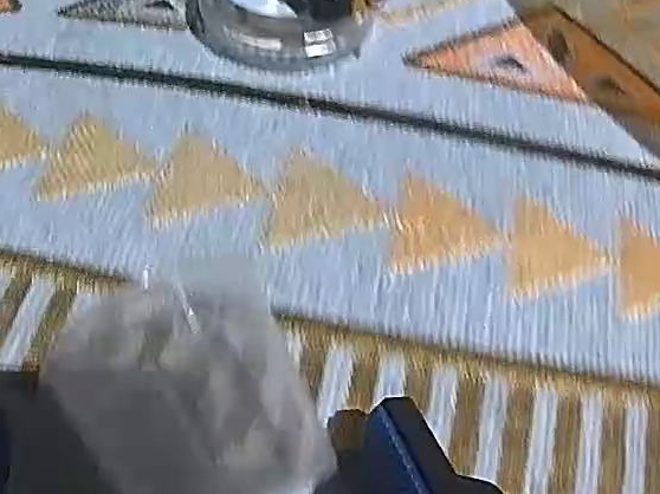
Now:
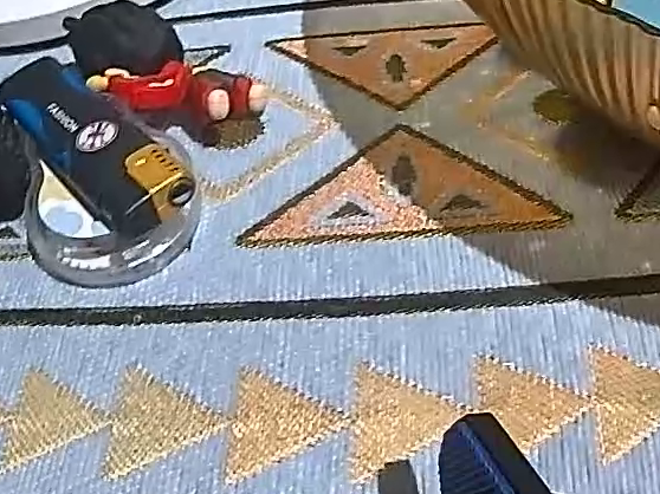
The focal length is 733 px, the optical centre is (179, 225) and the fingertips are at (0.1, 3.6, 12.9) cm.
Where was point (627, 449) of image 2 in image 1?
out of view
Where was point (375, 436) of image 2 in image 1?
[530, 258]
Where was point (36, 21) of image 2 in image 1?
out of view
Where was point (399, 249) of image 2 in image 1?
[554, 107]
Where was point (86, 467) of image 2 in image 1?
[241, 232]
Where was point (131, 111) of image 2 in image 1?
out of view
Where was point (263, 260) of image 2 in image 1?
[429, 83]
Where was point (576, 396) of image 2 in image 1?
out of view
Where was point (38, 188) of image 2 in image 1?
out of view
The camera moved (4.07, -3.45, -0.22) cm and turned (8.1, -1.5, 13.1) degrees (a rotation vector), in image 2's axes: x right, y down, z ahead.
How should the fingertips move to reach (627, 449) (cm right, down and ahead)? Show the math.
In image 1: out of view, so can't triangulate
Estimated depth ~ 12.5 cm
Right of the camera ~ 9.2 cm
Down from the camera ~ 4.6 cm
Offset = (right, down, depth) - fingertips = (9.2, 4.6, 12.5) - (0.1, 3.6, 12.9) = (9.1, 1.0, -0.4) cm
Would the fingertips close on that exact spot? no
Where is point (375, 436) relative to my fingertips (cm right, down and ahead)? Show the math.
In image 1: (530, 258)
Lens distortion: too large to triangulate
Estimated depth ~ 14.4 cm
Right of the camera ~ 4.1 cm
Down from the camera ~ 4.4 cm
Offset = (right, down, depth) - fingertips = (4.1, 4.4, 14.4) - (0.1, 3.6, 12.9) = (4.0, 0.8, 1.5) cm
Would the fingertips close on that exact spot? maybe
